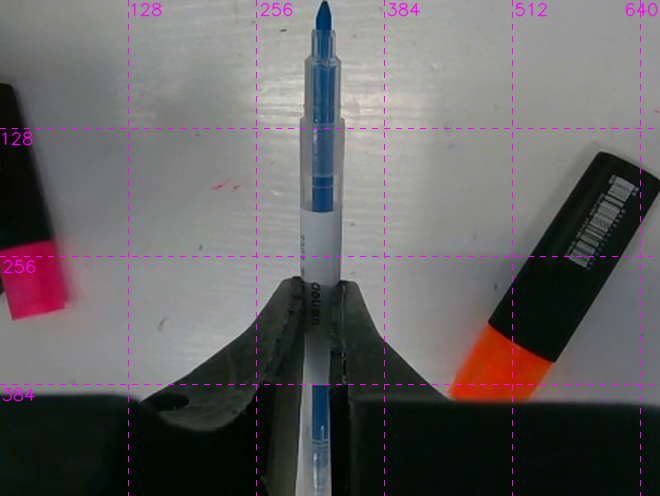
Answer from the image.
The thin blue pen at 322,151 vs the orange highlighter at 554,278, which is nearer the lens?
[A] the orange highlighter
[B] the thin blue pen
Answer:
B
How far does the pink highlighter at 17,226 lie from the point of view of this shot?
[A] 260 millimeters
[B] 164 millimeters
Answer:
A
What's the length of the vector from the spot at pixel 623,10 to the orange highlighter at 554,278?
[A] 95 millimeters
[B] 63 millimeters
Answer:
A
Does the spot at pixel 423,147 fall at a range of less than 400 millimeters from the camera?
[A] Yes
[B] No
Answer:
A
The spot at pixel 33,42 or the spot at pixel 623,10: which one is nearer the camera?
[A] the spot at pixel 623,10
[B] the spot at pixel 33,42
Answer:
A
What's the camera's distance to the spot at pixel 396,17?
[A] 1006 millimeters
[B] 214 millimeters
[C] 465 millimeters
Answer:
B
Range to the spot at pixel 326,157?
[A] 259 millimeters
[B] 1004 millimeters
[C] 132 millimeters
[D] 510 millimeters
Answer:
C
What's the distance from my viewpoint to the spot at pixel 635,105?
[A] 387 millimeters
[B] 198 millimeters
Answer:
B
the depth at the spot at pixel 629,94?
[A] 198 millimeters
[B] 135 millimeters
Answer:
A
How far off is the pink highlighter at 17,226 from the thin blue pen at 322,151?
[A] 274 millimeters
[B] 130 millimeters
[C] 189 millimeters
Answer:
C
